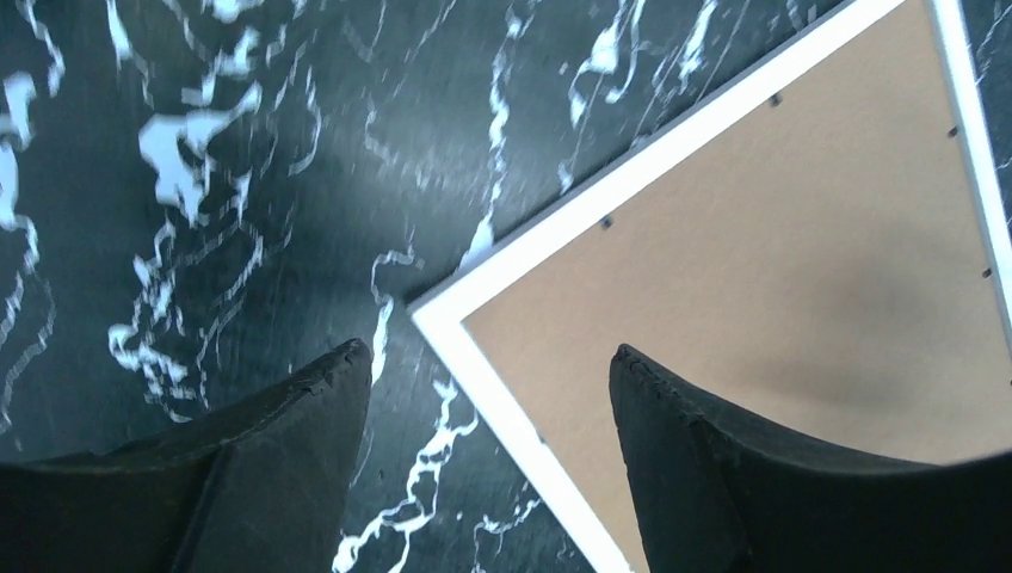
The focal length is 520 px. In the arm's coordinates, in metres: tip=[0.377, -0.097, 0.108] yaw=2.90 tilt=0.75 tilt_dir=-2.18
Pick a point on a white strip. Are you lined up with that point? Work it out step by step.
White strip: pixel (957, 62)
Where the gripper would land if it went straight down: (430, 297)
Error right in the picture ≈ 0.314 m
Error up in the picture ≈ 0.123 m
Picture right, in the arm's axes = (cos(yaw), sin(yaw)) = (cos(2.90), sin(2.90)) = (-0.971, 0.239)
Picture up, in the arm's axes = (-sin(yaw), cos(yaw)) = (-0.239, -0.971)
Move = error right · picture right + error up · picture up = 0.314 · (-0.971, 0.239) + 0.123 · (-0.239, -0.971) = (-0.334, -0.044) m
Goal = tip + move = (0.377, -0.097) + (-0.334, -0.044) = (0.043, -0.141) m
Distance to move = √((-0.334)² + (-0.044)²) = 0.337 m
Lined up (within 0.02 m)? 0.337 ≥ 0.02, so no
